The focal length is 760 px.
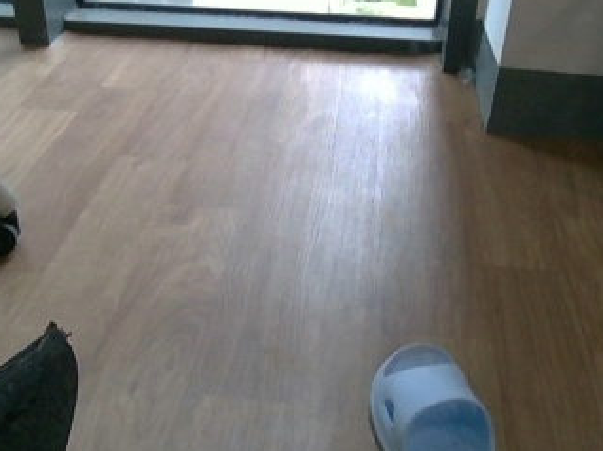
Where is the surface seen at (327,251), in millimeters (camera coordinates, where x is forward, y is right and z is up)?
(923, 31, -31)

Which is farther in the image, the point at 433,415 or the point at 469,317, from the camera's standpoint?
the point at 469,317

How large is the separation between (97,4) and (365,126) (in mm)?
772

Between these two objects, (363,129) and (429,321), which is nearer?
(429,321)

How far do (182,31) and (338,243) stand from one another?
77.9 cm

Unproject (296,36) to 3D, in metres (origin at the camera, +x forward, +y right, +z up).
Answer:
(1.509, -0.009, 0.379)

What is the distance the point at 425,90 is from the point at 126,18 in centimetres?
66.9

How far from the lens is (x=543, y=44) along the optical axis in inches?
44.40

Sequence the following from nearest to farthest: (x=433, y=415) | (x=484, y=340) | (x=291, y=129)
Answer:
(x=433, y=415)
(x=484, y=340)
(x=291, y=129)

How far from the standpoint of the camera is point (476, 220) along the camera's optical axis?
97.8cm

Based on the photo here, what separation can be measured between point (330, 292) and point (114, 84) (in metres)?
0.673

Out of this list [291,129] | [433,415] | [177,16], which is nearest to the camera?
[433,415]

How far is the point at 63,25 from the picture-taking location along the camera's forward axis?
5.132 ft

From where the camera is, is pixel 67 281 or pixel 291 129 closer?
pixel 67 281

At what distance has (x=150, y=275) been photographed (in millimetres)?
876

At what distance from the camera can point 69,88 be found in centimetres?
130.5

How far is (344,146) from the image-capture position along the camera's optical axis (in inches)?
44.89

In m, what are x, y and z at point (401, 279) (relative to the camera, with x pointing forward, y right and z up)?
(0.881, 0.116, -0.062)

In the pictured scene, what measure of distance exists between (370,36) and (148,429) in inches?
39.73

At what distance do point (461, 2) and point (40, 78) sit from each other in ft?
2.492

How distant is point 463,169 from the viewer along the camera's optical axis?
109.1cm

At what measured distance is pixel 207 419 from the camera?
0.711m

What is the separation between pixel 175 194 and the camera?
1.018 metres
